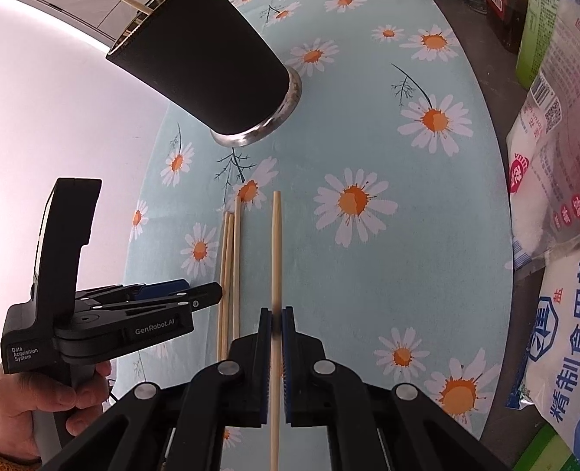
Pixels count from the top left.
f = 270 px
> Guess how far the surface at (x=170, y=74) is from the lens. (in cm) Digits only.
16.6
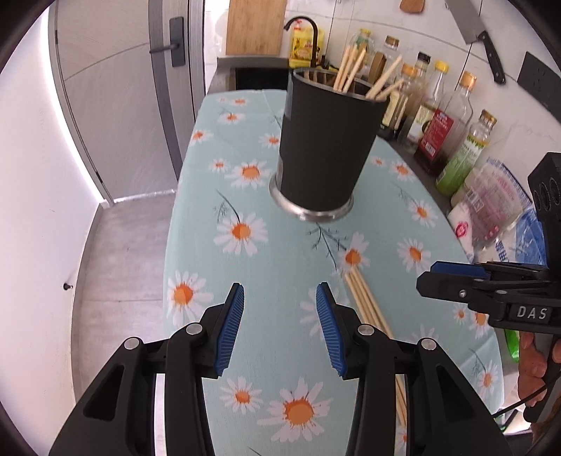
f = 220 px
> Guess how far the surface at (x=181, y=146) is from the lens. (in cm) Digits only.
113.8
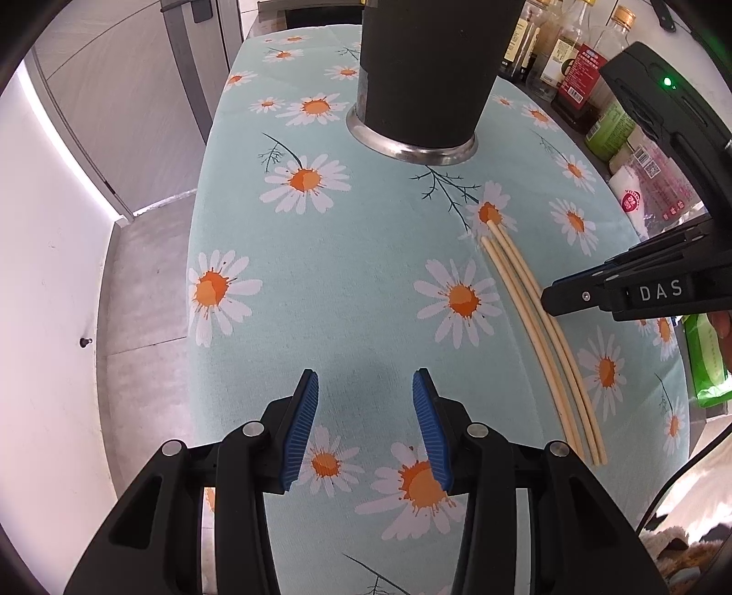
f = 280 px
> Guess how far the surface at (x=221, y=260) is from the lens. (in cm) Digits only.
15.6
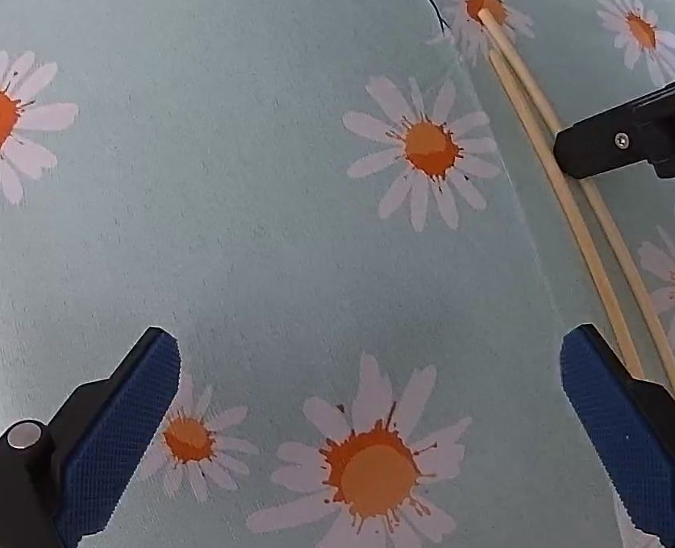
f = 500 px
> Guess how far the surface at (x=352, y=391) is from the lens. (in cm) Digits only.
14.0
